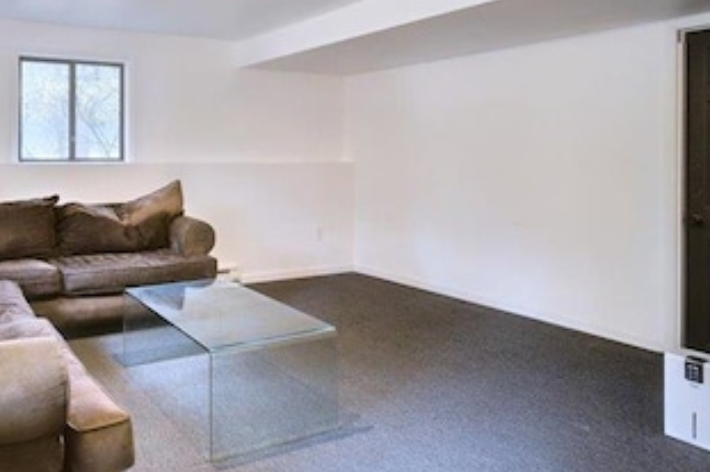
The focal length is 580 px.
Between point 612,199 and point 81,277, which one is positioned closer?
point 81,277

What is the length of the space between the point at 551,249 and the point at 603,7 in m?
1.75

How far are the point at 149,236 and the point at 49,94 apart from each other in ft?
4.83

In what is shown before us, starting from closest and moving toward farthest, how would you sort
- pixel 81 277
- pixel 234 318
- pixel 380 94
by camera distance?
pixel 234 318, pixel 81 277, pixel 380 94

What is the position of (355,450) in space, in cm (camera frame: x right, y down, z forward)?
(-4, 85, 255)

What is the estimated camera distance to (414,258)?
5.59 metres

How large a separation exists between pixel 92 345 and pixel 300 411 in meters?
1.46

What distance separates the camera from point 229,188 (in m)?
5.15

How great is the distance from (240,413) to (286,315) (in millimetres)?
534

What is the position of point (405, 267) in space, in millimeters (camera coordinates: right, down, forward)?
(373, 262, 5683)

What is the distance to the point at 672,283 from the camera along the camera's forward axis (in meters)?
4.08

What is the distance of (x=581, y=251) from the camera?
4.46 m

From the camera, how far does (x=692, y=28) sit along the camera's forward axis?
3.79 metres

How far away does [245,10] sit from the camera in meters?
4.02

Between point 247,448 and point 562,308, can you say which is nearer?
point 247,448

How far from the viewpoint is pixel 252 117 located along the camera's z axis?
545 centimetres

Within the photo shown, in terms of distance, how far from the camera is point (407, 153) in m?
5.54

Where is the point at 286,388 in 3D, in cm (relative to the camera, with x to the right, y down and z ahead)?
(-39, 76, 309)

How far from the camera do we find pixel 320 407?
9.56 ft

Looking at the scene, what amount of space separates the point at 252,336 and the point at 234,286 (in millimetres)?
1032

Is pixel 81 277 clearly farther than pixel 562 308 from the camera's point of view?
No

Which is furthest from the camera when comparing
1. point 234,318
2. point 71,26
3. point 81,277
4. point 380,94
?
point 380,94

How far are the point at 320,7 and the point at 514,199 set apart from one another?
204cm
